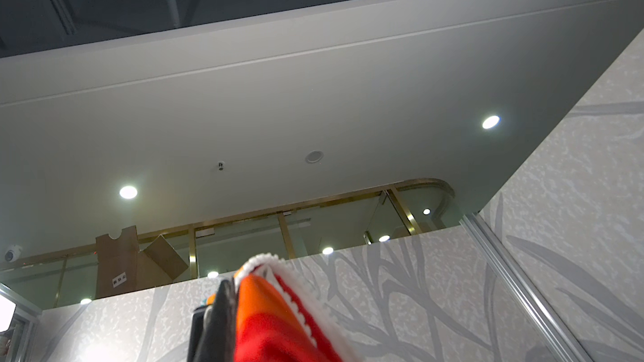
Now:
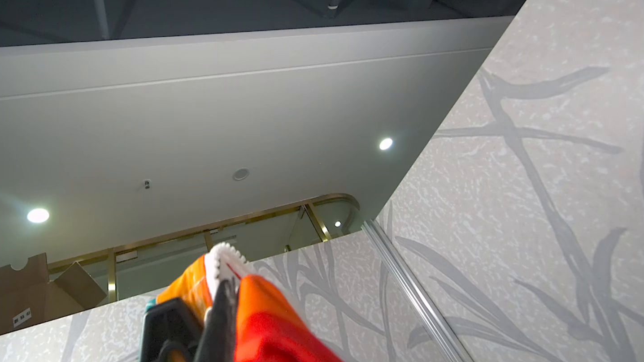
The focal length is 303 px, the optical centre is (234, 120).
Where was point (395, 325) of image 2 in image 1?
[506, 340]
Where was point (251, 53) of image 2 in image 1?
[323, 29]
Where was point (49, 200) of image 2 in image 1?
[136, 180]
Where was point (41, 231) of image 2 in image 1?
[132, 205]
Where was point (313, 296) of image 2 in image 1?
[398, 295]
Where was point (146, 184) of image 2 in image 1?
[220, 166]
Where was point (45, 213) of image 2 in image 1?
[134, 190]
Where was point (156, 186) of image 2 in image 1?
[229, 168]
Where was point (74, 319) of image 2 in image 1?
[156, 292]
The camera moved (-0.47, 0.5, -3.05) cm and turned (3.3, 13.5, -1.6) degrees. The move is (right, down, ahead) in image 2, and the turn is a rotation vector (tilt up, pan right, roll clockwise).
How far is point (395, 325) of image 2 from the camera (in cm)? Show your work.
Same point in image 1: (506, 340)
Lens distortion: small, but non-square pixels can throw off triangulation
Estimated depth ≈ 68.9 cm
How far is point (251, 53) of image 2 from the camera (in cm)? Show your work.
Same point in image 1: (323, 29)
Lens distortion: small
Corrected for the turn = (323, 29) rotated by (-3.3, -13.5, 1.6) degrees = (251, 52)
Disparity in y = 52 - 53 = -1 px, too small to triangulate
Estimated depth ≈ 170.7 cm
